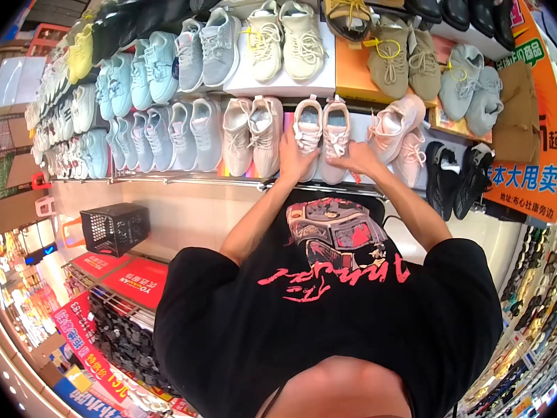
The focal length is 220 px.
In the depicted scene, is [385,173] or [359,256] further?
[385,173]

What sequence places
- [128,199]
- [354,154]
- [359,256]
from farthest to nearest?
[128,199] > [354,154] > [359,256]

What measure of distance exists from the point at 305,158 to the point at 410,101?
30.5 cm

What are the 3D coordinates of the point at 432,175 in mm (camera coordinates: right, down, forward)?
(449, -98, 501)

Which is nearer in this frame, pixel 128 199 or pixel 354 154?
pixel 354 154

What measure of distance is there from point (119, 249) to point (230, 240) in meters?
1.577

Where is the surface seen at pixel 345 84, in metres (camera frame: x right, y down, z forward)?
(0.163, -0.309, 0.448)

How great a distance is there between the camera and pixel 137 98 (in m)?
0.520

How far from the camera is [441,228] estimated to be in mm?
348

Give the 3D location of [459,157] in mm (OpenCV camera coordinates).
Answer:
(596, -172, 501)

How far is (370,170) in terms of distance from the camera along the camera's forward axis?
447 mm

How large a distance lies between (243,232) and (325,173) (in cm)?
28.7

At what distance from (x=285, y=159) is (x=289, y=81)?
0.205 metres

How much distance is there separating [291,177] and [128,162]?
0.708m

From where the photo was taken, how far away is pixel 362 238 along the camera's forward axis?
0.317 meters

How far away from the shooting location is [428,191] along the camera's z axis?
0.536 metres

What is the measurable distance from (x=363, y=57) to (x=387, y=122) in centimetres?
19.6

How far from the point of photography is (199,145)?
0.606 m

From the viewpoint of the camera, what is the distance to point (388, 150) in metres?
0.486

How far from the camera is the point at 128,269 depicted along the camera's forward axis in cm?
151.6

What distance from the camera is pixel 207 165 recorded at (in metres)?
0.658

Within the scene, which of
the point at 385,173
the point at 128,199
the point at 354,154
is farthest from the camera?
the point at 128,199
